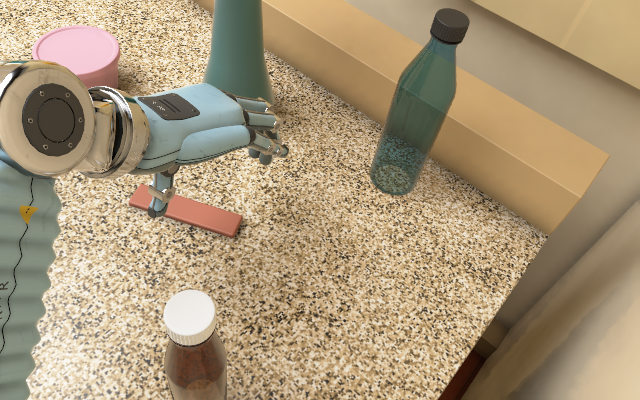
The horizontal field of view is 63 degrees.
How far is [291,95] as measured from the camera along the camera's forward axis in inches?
30.18

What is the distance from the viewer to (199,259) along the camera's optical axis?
1.894 feet

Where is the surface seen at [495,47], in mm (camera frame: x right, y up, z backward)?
(349, 303, -1040)

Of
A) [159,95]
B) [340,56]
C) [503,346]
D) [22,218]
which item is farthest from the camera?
[503,346]

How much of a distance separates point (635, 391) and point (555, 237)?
0.837 metres

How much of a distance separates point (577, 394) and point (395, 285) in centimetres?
21.8

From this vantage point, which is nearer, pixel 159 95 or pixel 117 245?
pixel 159 95

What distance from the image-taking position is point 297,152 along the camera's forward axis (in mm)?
698

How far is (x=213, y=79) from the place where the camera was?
657 mm

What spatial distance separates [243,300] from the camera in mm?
554

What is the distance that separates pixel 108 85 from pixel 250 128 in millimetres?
335

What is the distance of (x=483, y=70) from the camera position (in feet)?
3.562

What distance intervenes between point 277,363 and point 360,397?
87mm

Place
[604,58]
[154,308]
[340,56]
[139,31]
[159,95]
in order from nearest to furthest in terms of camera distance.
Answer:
[159,95] → [154,308] → [340,56] → [139,31] → [604,58]

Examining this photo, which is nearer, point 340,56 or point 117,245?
point 117,245

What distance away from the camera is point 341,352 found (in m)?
0.534

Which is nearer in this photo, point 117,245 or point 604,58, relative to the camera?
point 117,245

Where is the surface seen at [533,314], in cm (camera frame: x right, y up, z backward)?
(51.4, -27.6, -126.1)

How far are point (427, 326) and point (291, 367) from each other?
0.155 metres

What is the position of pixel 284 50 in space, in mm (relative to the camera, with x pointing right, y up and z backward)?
(-54, 228, -797)

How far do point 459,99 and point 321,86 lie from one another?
0.211m

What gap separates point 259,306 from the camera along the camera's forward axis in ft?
1.813

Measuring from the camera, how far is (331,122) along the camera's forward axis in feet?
2.437
